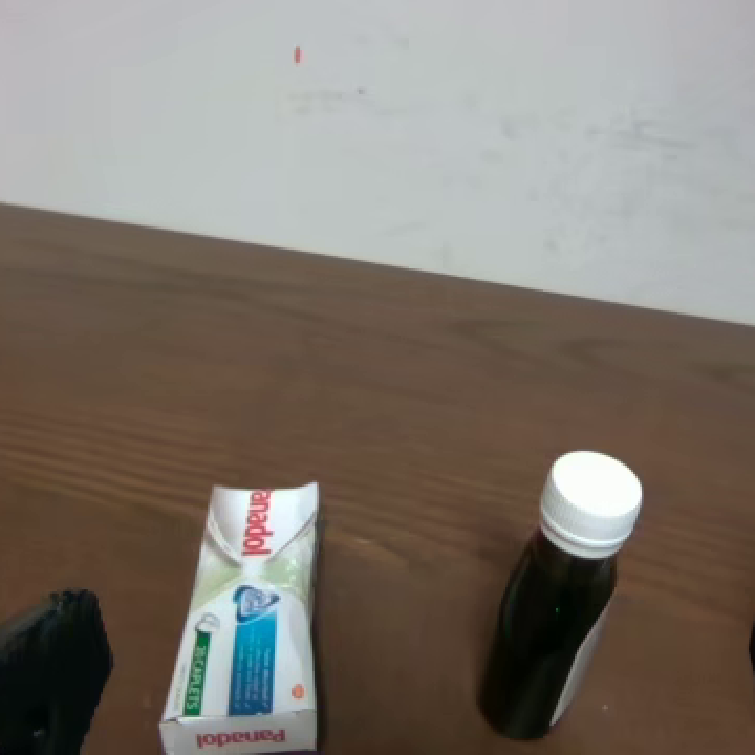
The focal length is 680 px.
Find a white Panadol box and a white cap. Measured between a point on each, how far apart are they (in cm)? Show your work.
White Panadol box: at (244, 682), depth ≈ 23.2 cm
White cap: at (592, 489), depth ≈ 21.3 cm
Offset across the image ≈ 13.3 cm
Depth offset = 23.2 - 21.3 = 1.9 cm
Straight-line distance = sqrt(offset across the image^2 + depth offset^2) = sqrt(13.3^2 + 1.9^2) = 13.4 cm
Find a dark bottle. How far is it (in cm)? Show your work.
Position in the image: (561, 588)
Edge pixels: (512, 579), (604, 613)
Apparent size = sqrt((604 - 512)^2 + (613 - 579)^2) = 98 px
Real size ≈ 3.2 cm
Depth = focal length * real size / apparent size = 680 * 3.2 / 98 = 22.2 cm
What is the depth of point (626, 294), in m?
0.62
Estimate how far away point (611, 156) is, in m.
0.56
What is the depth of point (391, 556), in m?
0.33
